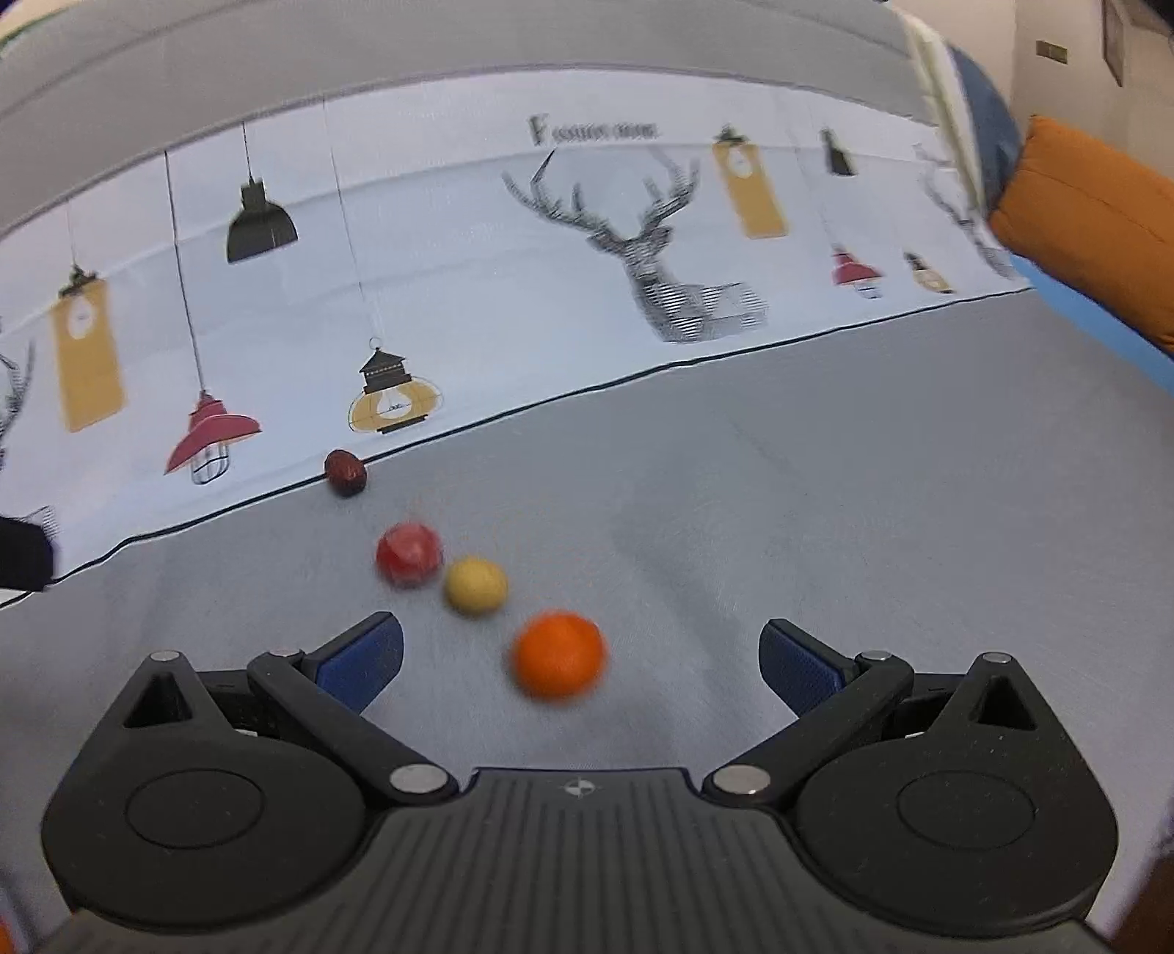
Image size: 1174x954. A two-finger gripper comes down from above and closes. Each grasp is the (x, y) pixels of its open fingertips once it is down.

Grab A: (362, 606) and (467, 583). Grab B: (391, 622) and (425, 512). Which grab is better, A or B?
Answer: B

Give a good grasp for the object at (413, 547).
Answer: [[362, 568], [462, 550]]

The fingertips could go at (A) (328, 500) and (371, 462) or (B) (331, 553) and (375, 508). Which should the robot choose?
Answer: A

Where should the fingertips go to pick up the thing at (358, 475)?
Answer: [[320, 497], [376, 462]]

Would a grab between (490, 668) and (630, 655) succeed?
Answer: Yes

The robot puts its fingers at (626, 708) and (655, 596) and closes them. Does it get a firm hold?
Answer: No

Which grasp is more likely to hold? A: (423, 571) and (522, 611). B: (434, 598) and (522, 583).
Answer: B

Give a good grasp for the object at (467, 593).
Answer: [[467, 632], [486, 555]]

